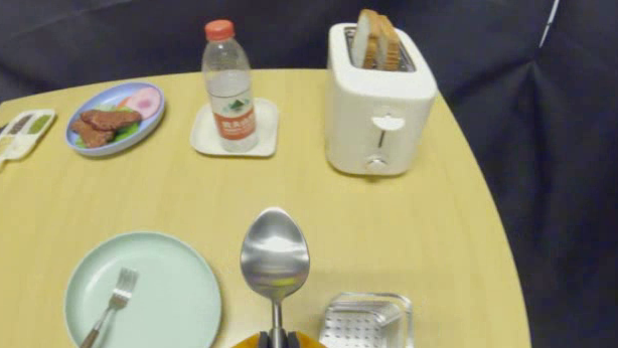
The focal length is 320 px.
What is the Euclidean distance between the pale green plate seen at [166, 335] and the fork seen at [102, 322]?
It comes to 3.1in.

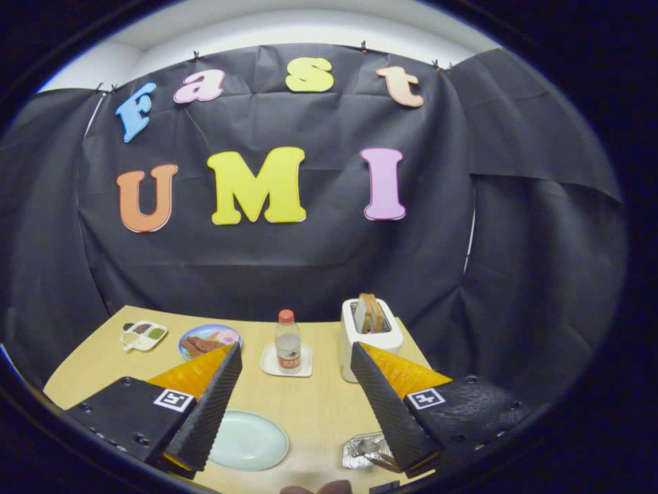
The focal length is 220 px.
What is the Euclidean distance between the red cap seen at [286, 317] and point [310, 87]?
It comes to 35.3in.

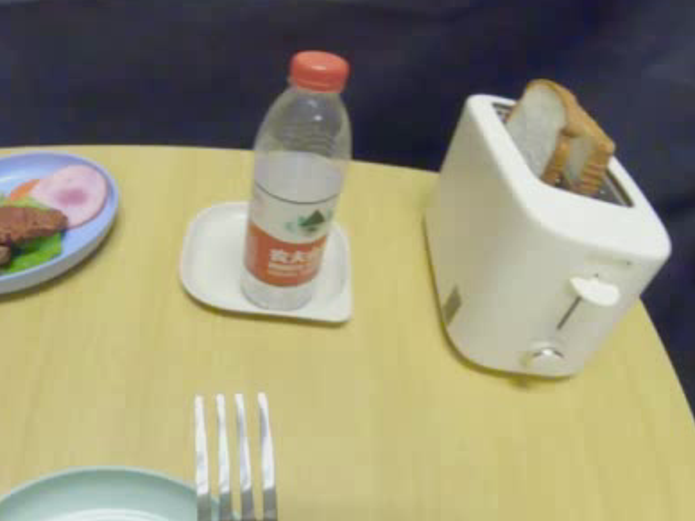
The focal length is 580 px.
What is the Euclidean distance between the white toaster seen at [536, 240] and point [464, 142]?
It comes to 6.1in.

